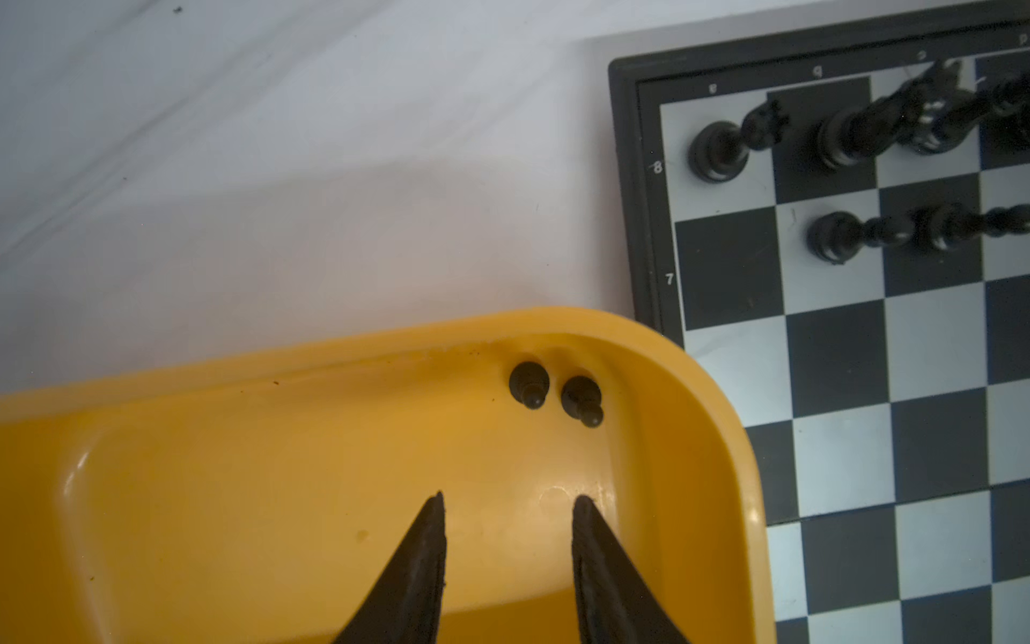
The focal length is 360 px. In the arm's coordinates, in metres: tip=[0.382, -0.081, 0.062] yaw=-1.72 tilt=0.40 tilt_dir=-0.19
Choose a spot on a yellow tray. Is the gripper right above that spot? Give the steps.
Yellow tray: pixel (334, 446)
Spot straight below the gripper: (504, 440)
Offset right in the image ≈ -0.067 m
Offset up in the image ≈ -0.002 m
Image right, in the arm's axes = (cos(yaw), sin(yaw)) = (cos(-1.72), sin(-1.72)) = (-0.149, -0.989)
Image up, in the arm's axes = (-sin(yaw), cos(yaw)) = (0.989, -0.149)
Move = offset right × image right + offset up × image up = -0.067 × (-0.149, -0.989) + (-0.002) × (0.989, -0.149) = (0.008, 0.067) m
Target = tip + move = (0.382, -0.081) + (0.008, 0.067) = (0.390, -0.014) m
Distance to move = √(0.008² + 0.067²) = 0.067 m
Lined up (within 0.02 m)? 0.067 ≥ 0.02, so no
